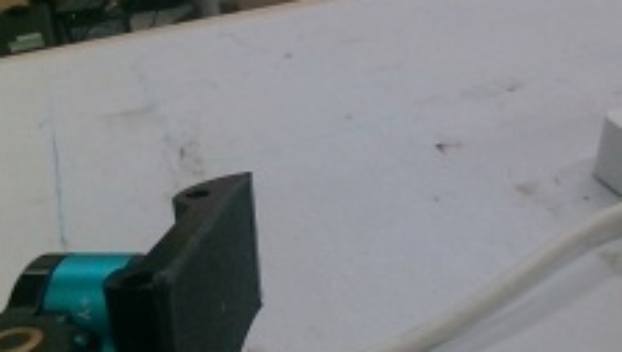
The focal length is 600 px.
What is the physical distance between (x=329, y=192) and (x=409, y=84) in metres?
0.115

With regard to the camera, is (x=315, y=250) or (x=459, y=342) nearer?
(x=459, y=342)

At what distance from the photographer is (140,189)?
0.952 feet

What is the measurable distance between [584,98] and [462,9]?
0.535 ft

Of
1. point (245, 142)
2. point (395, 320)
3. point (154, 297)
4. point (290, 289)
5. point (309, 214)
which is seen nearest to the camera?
point (154, 297)

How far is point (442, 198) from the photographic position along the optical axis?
255 millimetres

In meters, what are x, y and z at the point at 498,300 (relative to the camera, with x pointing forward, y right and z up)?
(0.194, 0.063, -0.042)

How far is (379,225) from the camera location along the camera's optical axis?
0.245m

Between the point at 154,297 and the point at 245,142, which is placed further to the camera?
the point at 245,142

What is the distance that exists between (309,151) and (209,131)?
61 millimetres

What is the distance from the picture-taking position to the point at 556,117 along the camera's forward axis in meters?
0.301

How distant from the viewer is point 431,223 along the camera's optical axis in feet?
0.793

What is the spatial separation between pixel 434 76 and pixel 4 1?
2.195m

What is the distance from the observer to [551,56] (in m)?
0.366

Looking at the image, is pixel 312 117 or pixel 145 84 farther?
pixel 145 84

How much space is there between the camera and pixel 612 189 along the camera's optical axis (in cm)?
24.5

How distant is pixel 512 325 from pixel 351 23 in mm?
307

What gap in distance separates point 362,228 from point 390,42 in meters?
0.203

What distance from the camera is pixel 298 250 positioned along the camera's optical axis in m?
0.238

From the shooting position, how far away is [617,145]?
0.234 metres

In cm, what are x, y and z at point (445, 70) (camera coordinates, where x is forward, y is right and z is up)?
(36.3, 8.3, 6.4)

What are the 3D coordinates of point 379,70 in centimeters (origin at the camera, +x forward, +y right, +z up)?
(37.3, 4.3, 6.5)

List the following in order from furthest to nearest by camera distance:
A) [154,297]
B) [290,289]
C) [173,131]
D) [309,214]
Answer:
[173,131]
[309,214]
[290,289]
[154,297]
